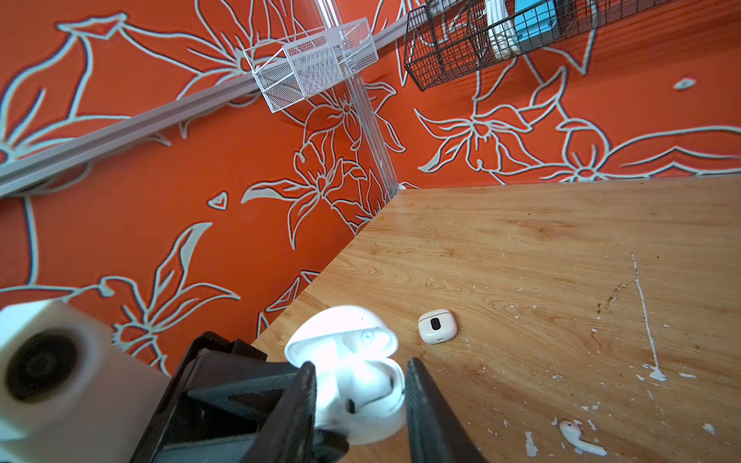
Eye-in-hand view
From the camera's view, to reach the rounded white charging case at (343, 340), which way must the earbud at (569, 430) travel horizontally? left
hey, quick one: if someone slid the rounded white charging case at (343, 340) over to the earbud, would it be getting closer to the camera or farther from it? farther
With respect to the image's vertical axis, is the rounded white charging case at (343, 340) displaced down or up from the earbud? up
